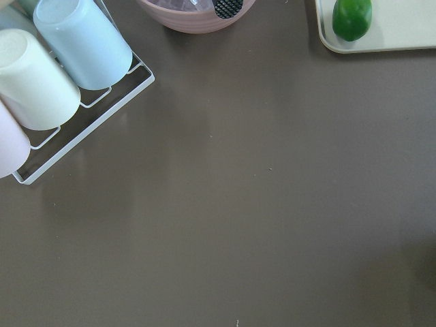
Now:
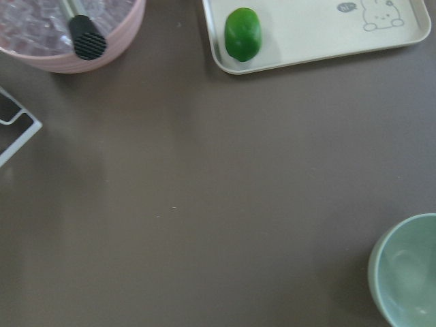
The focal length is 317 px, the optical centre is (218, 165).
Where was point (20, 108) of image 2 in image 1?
[138, 60]
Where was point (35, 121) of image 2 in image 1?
[151, 74]
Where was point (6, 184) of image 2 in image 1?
[119, 127]
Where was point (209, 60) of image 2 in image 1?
[313, 37]
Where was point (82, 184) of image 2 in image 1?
[186, 135]
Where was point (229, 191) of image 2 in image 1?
[322, 160]
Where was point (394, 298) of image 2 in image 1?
out of view
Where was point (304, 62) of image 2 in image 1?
[405, 48]
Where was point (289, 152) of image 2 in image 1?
[383, 132]
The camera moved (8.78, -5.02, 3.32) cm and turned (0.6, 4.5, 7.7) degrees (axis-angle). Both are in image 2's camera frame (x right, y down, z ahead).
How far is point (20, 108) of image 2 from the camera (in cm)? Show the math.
In image 1: (138, 60)
Lens distortion: small
Corrected for the turn = (138, 60) rotated by (-0.6, -4.5, -7.7) degrees = (98, 75)
Disparity in x = 98 - 20 = 78 px
Pixels from centre = 98 - 218 = -120 px
Depth = (focal length * move right - pixels from centre * move ahead) / disparity = (317 * 8.78 - (-120) * 3.32) / 78 = (2783.26 - (-398.4)) / 78 = 3181.66 / 78 = 40.8 cm
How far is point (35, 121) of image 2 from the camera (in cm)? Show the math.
In image 1: (151, 74)
Lens distortion: small
Corrected for the turn = (151, 74) rotated by (-0.6, -4.5, -7.7) degrees = (113, 87)
Disparity in x = 113 - 35 = 78 px
Pixels from centre = 113 - 218 = -105 px
Depth = (focal length * move right - pixels from centre * move ahead) / disparity = (317 * 8.78 - (-105) * 3.32) / 78 = (2783.26 - (-348.6)) / 78 = 3131.86 / 78 = 40.2 cm
